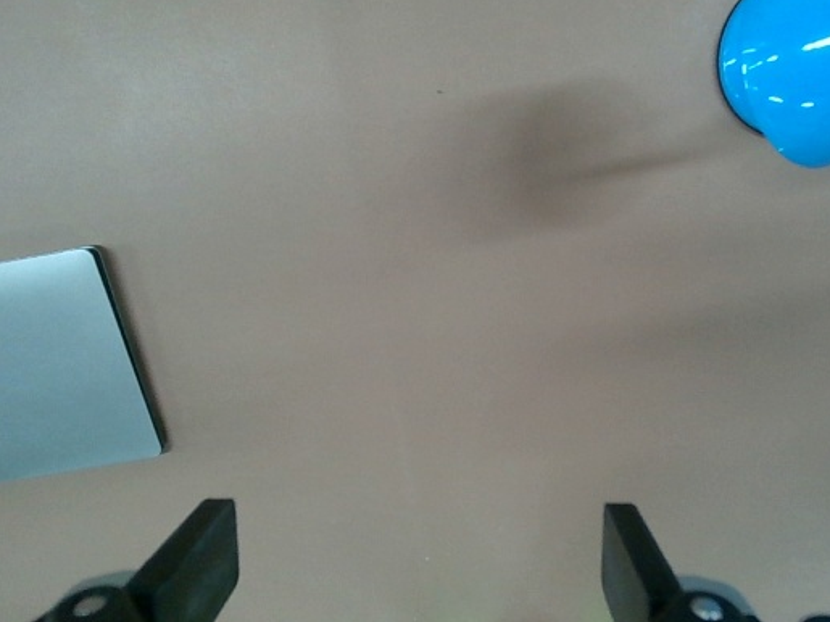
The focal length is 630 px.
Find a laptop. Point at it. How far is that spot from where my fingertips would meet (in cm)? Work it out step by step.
Where the fingertips would meet: at (425, 516), depth: about 16.4 cm
Laptop: at (45, 384), depth: about 58.6 cm
Forward = object depth - fingertip depth = 58.6 - 16.4 = 42.2 cm
Right of the fingertips: about -38.8 cm
Down from the fingertips: about 3.0 cm
Straight-line distance = sqrt(forward^2 + right^2 + down^2) = sqrt(42.2^2 + (-38.8)^2 + 3.0^2) = 57.4 cm
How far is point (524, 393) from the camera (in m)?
0.61
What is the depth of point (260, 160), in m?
0.55
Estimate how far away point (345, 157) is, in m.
0.55
